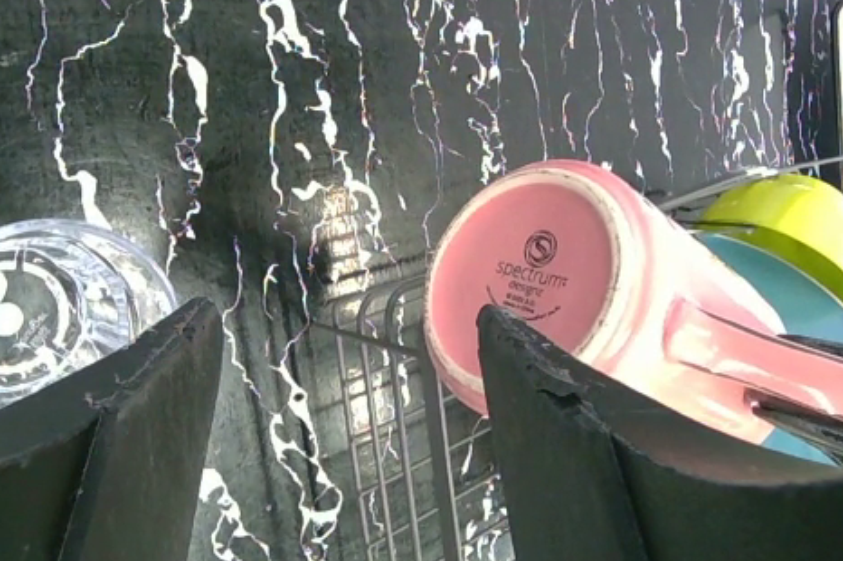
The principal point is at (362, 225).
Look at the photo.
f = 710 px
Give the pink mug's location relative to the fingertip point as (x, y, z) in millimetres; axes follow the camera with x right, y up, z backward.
(58, 14, -53)
